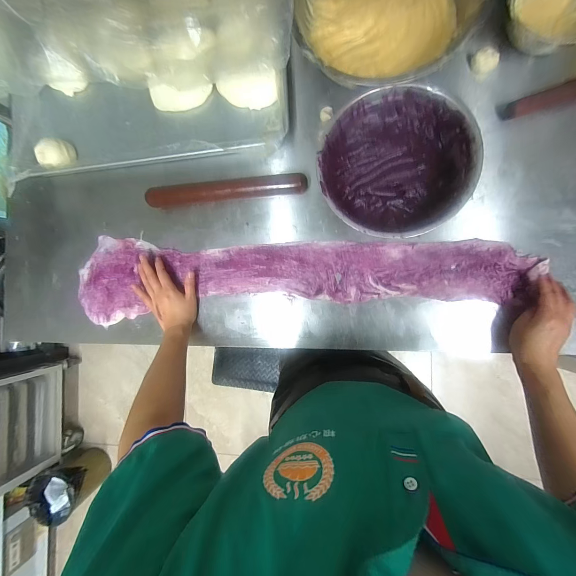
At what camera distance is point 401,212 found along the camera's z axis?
0.512m

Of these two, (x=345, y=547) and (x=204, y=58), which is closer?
(x=345, y=547)

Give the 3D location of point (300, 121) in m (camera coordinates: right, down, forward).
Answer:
(0.026, -0.337, 0.572)

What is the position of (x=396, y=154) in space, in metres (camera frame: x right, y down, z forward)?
(0.198, -0.244, 0.518)

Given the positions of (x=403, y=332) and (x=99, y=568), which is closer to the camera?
(x=99, y=568)

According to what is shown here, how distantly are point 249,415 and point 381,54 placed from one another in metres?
1.466

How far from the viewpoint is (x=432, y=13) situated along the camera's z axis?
0.512 meters

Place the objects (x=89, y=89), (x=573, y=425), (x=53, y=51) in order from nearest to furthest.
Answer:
(x=573, y=425) → (x=53, y=51) → (x=89, y=89)

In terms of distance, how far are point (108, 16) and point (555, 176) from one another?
854 millimetres

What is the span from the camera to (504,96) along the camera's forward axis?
545mm

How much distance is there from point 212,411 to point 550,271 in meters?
1.512

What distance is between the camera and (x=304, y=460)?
228mm

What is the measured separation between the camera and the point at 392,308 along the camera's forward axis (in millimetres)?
527

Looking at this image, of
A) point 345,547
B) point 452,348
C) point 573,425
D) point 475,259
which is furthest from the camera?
point 452,348

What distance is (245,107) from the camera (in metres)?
0.579

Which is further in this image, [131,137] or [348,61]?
[131,137]

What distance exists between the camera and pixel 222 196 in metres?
0.553

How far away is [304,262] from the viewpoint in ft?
1.815

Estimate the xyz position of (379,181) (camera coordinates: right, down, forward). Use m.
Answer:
(0.171, -0.201, 0.531)

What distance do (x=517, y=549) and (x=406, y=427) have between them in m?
0.105

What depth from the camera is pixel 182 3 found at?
59.0 centimetres

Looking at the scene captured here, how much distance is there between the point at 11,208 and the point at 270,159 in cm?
61.6

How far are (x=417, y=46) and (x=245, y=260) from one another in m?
0.506
